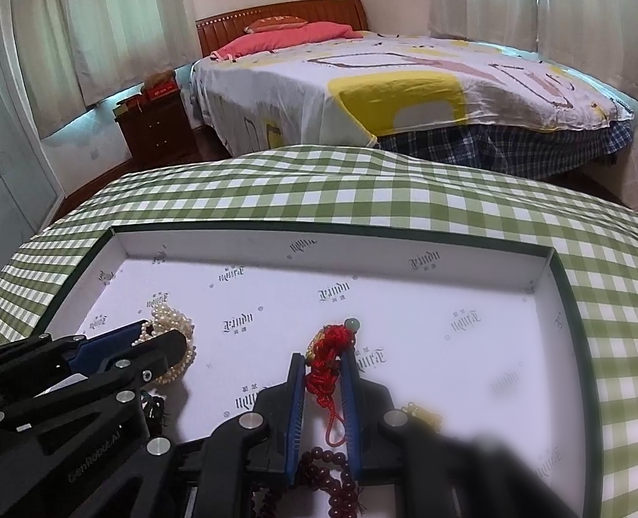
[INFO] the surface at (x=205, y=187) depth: 29.4 centimeters
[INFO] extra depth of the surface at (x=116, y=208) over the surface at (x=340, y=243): 13.9 centimeters
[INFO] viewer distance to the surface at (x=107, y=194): 43.1 centimeters
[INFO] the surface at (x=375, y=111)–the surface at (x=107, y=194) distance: 45.3 centimeters
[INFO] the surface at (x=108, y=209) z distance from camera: 31.9 centimeters
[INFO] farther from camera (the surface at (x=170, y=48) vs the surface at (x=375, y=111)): the surface at (x=170, y=48)
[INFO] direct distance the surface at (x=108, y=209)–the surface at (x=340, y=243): 32.4 centimeters
